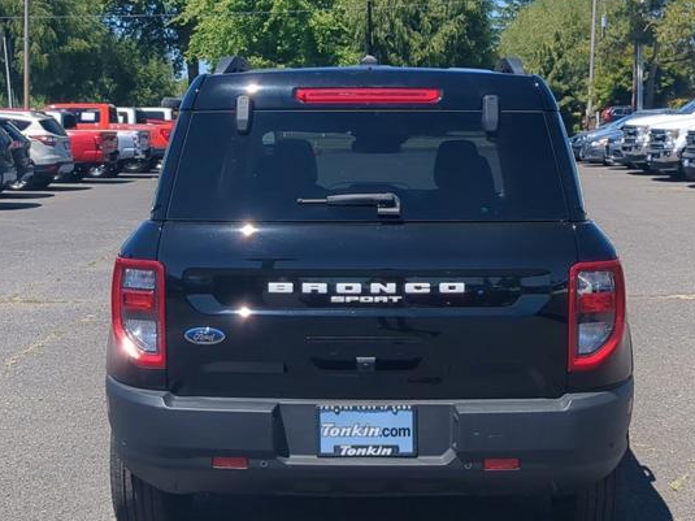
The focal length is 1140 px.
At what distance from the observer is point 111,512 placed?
5.17 meters

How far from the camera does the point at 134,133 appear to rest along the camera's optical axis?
32.0 meters

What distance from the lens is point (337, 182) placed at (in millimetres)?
4716

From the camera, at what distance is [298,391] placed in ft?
13.3

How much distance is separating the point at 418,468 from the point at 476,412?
28cm

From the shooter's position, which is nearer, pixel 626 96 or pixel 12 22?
pixel 12 22

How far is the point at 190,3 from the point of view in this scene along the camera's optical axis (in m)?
59.4

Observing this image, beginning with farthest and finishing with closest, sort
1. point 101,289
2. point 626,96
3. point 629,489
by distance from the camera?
1. point 626,96
2. point 101,289
3. point 629,489

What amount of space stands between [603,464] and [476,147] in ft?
4.17

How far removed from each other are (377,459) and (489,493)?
0.45m

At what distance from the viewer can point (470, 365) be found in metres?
4.02

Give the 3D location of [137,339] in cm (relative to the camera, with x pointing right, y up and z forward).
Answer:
(-77, -29, 416)

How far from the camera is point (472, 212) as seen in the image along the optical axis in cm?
418

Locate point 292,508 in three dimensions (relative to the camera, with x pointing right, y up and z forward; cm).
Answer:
(-25, -115, 531)

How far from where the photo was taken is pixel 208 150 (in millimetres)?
4306

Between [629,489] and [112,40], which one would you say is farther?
[112,40]

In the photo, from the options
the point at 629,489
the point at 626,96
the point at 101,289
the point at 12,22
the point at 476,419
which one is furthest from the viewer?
the point at 626,96

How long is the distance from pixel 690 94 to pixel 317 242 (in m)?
61.9

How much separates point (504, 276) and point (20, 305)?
7473 millimetres

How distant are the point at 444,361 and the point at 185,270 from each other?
3.22 feet

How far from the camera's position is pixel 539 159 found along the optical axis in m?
4.26

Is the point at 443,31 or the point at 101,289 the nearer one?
the point at 101,289

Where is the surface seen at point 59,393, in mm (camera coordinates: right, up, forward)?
(-1843, -847, 7320)
